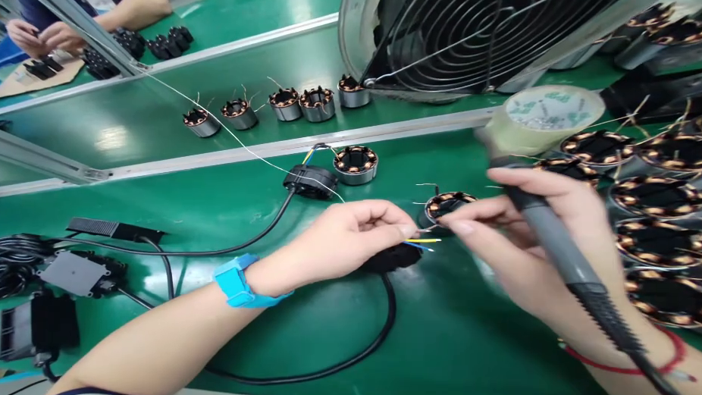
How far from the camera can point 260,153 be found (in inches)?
13.90

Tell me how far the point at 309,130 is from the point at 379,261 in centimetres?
34.0

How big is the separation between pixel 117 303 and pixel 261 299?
0.306 m

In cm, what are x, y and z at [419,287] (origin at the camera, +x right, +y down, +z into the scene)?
(6.7, 12.6, 26.3)

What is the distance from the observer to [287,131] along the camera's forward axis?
1.417 ft

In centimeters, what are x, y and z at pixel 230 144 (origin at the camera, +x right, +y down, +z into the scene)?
(-24.0, -14.0, 43.3)

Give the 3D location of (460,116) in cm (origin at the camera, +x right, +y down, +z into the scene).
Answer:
(14.2, -14.6, 38.7)

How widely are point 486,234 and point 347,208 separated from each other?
0.091m

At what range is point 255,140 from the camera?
0.430m

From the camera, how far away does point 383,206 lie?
201 millimetres

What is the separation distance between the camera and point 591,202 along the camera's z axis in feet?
0.536

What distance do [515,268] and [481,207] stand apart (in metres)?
0.056

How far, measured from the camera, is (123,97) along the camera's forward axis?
54.2cm

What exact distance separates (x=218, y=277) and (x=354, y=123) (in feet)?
1.336

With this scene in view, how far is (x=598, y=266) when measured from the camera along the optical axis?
0.149 metres

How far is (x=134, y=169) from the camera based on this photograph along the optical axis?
0.382m

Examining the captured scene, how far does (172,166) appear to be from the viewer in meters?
0.381

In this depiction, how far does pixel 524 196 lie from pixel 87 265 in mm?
481
